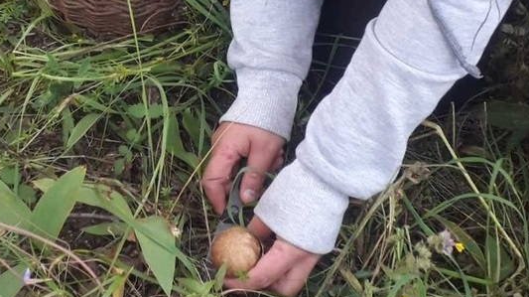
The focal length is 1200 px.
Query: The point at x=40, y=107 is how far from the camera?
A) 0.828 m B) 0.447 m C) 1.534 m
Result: C
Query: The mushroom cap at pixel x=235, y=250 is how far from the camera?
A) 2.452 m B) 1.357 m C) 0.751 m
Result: B
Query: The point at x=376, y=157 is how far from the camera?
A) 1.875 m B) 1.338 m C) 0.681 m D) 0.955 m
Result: B
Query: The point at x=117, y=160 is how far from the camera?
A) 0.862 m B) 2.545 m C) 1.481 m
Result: C
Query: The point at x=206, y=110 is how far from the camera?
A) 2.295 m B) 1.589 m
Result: B
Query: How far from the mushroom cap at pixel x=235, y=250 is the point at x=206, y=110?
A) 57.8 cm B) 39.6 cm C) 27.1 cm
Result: C
